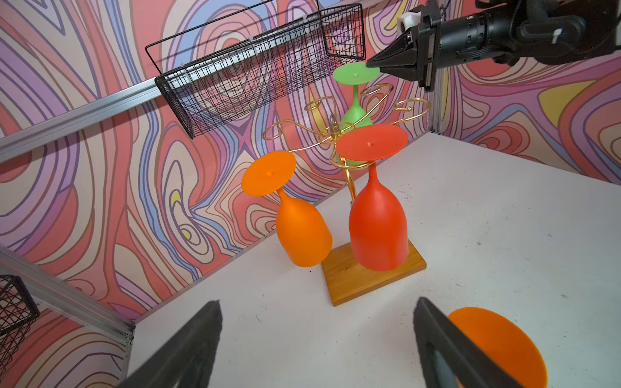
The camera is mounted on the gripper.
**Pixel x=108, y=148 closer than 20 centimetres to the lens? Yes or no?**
No.

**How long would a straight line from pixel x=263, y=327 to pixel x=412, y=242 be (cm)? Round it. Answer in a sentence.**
I'd say 39 centimetres.

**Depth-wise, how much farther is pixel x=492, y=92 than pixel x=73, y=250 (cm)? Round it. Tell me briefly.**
About 17 centimetres.

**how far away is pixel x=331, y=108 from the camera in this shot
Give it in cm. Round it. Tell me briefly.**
66 centimetres or so.

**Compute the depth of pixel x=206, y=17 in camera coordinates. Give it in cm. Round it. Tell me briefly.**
45 centimetres, roughly.

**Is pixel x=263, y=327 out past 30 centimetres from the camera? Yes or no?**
Yes.

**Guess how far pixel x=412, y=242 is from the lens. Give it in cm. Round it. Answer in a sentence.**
It's about 52 centimetres away.

